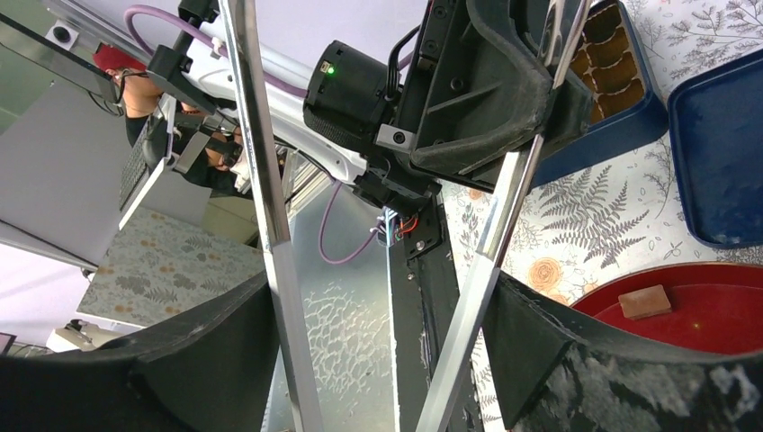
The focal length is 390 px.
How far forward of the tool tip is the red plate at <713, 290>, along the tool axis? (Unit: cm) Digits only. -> 7.4
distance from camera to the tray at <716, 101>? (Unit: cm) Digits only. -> 37.2
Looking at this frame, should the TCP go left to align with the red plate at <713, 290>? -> no
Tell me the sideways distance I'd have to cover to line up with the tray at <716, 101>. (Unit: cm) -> right: 32.0
